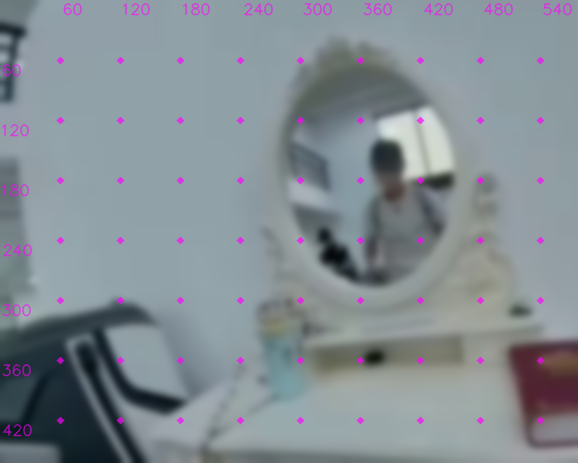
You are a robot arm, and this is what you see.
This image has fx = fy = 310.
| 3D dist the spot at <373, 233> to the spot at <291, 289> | 27.2 cm |
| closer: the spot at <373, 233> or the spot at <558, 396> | the spot at <558, 396> |
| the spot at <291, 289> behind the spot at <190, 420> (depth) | 23.7 cm |
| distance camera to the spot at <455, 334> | 55.7 cm |
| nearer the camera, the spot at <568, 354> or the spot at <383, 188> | the spot at <568, 354> |
